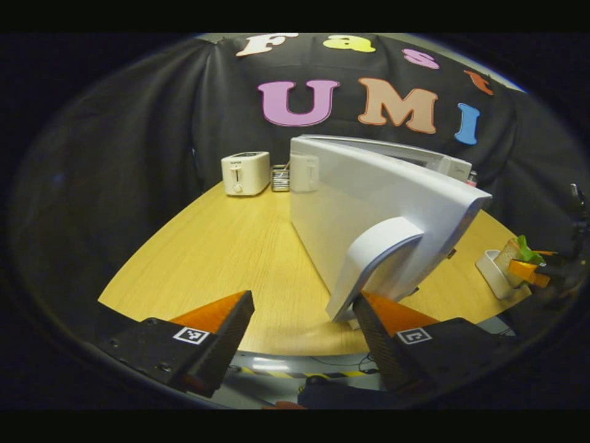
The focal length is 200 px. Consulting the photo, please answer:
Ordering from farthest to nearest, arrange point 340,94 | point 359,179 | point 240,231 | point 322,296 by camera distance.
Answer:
1. point 340,94
2. point 240,231
3. point 322,296
4. point 359,179

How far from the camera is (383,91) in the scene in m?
0.554

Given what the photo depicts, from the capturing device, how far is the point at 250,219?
1.552 ft

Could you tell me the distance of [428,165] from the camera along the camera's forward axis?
1.107ft

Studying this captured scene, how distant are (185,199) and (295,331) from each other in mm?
770

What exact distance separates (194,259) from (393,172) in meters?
0.365

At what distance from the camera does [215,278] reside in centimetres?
29.8

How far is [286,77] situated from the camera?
1.824ft

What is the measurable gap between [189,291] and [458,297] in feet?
1.551

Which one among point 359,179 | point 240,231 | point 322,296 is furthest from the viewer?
point 240,231

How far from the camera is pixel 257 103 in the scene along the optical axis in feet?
2.082

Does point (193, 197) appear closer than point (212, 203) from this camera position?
No

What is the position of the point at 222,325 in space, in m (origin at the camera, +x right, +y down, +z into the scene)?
(-0.040, 0.063, 0.087)

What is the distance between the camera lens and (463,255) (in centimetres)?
34.1

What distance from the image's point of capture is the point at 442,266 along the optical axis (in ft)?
1.045

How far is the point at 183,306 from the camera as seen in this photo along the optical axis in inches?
9.33

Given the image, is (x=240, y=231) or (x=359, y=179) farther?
(x=240, y=231)

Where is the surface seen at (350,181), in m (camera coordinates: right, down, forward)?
(0.049, -0.041, 0.169)

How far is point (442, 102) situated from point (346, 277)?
92.7 centimetres

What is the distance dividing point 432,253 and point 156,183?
787 millimetres

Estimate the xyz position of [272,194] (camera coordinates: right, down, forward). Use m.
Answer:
(-0.073, -0.097, 0.621)

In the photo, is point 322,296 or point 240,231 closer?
point 322,296

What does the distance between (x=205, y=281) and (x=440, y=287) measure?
1.371 feet
